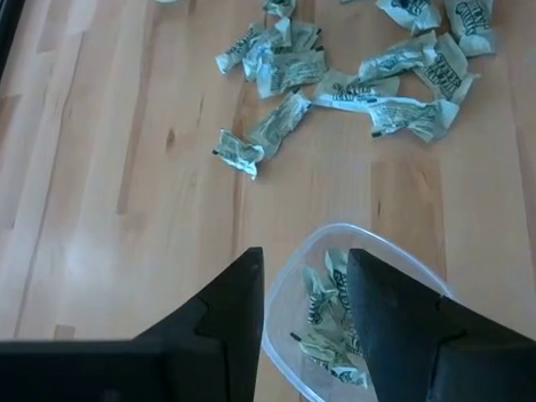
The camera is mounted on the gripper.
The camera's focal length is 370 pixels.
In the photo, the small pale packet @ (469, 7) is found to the right of the gripper.
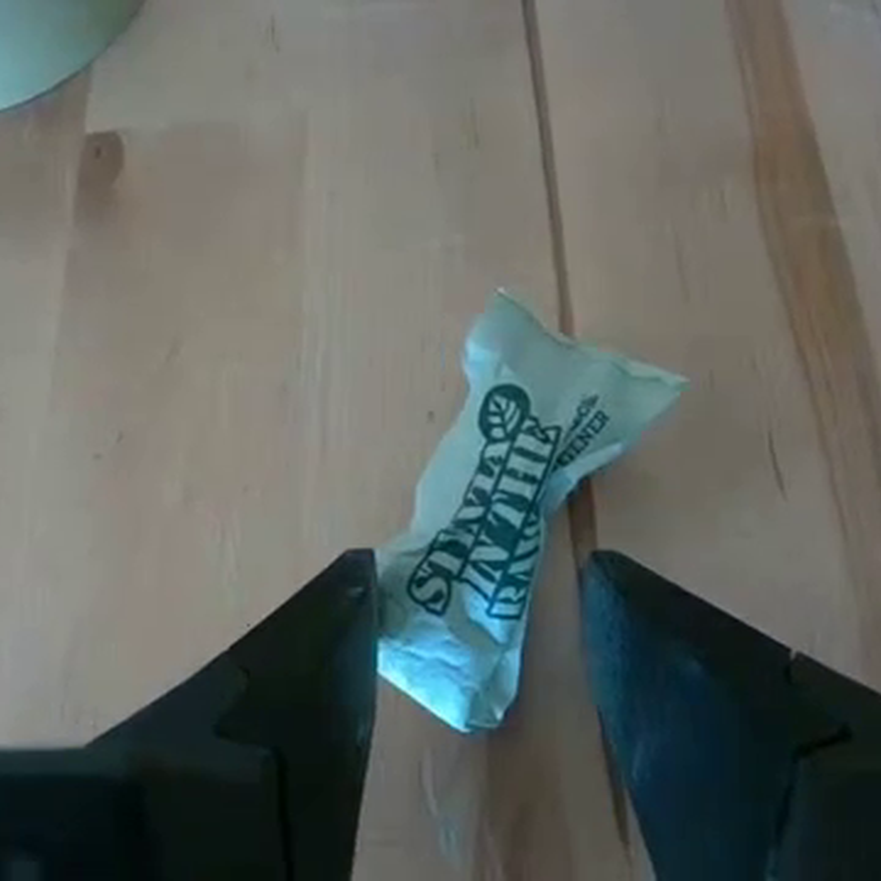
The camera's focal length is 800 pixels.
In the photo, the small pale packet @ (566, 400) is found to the right of the gripper.
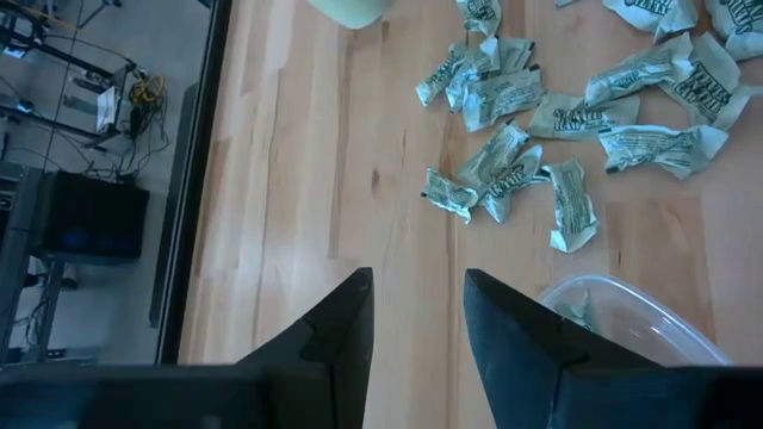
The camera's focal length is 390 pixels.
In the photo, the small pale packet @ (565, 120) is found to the right of the gripper.
